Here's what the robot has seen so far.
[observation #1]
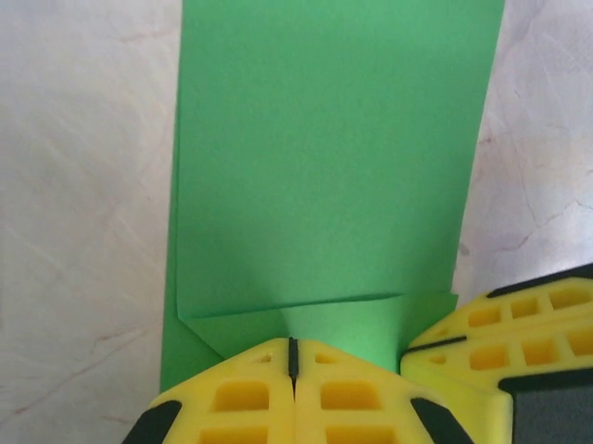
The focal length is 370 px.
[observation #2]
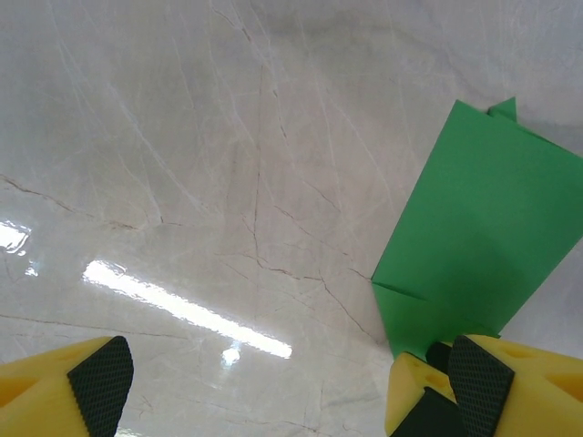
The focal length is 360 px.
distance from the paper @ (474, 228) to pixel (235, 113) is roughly 0.146m
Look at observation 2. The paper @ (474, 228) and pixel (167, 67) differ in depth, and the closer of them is pixel (167, 67).
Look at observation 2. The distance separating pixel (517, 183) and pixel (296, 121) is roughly 0.135m.
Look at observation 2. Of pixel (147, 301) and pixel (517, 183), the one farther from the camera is pixel (517, 183).
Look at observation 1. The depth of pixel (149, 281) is 0.074m.
